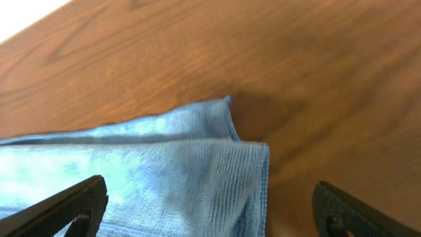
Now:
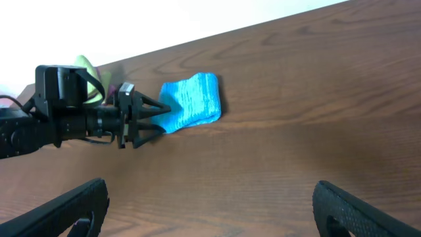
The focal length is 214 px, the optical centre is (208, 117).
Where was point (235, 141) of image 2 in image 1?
out of view
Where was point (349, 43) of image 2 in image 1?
out of view
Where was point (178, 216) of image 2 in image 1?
out of view
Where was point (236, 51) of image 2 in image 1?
[87, 34]
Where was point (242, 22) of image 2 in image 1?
out of view
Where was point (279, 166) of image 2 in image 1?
out of view
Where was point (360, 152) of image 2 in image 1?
out of view
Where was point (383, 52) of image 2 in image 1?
out of view
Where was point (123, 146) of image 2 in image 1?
out of view
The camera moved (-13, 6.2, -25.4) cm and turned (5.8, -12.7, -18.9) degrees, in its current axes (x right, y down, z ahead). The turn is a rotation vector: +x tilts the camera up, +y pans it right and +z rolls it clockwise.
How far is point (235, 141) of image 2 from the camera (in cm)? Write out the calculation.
Same point in image 1: out of view, so can't triangulate
Depth: about 41.8 cm
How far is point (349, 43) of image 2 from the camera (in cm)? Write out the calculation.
Same point in image 1: out of view, so can't triangulate
Depth: about 45.3 cm
